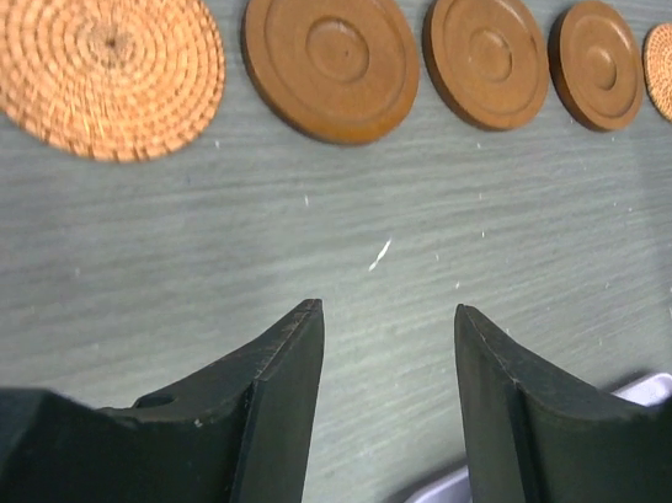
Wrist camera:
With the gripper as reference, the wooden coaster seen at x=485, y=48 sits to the right.
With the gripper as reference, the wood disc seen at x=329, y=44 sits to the left.
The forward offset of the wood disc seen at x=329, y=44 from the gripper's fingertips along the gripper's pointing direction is 19.2 centimeters.
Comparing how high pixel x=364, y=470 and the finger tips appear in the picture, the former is lower.
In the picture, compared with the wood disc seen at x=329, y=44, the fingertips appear lower.
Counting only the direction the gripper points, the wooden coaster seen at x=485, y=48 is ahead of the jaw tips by 25.0 centimeters.
